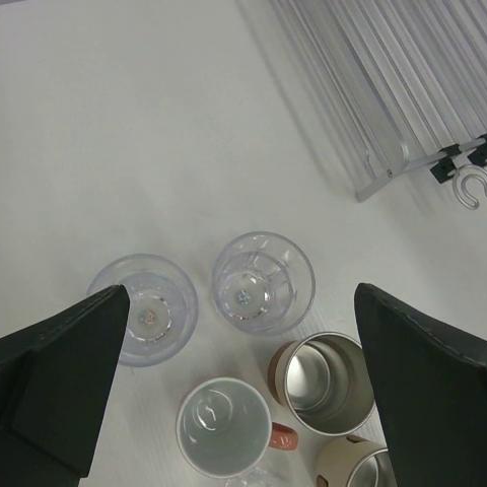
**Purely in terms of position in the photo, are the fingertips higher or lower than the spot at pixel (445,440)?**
higher

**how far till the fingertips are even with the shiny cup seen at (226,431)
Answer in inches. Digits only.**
0.5

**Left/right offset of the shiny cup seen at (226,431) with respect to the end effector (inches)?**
0.4 to the left

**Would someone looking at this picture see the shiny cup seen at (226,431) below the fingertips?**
yes

